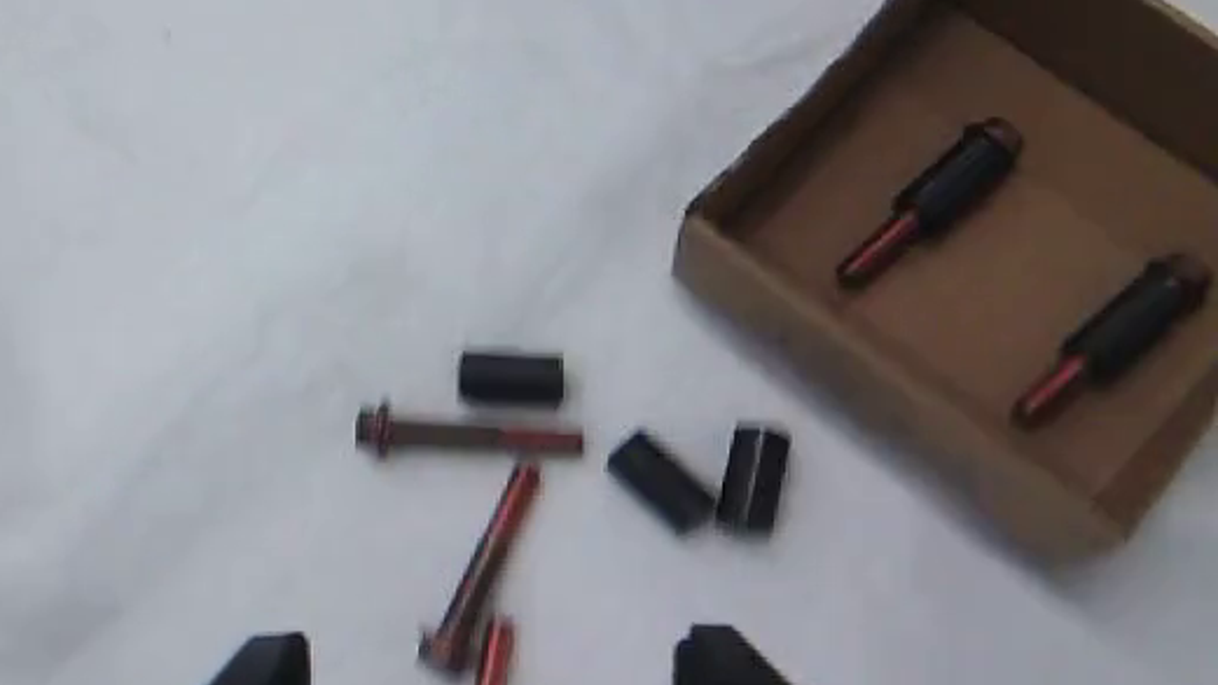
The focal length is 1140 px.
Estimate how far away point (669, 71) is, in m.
0.392
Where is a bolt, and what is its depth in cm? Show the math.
Location: (447, 651)
Opposite edges: (438, 670), (519, 463)
Span in pixels = sqrt((519 - 438)^2 + (670 - 463)^2) = 222 px
Physical span ≈ 6.6 cm
Depth = focal length * physical span / span in pixels = 1140 * 6.6 / 222 = 33.9 cm
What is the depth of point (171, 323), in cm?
38.0
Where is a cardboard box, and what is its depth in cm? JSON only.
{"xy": [1008, 22], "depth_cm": 37.3}
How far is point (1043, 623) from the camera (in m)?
0.335
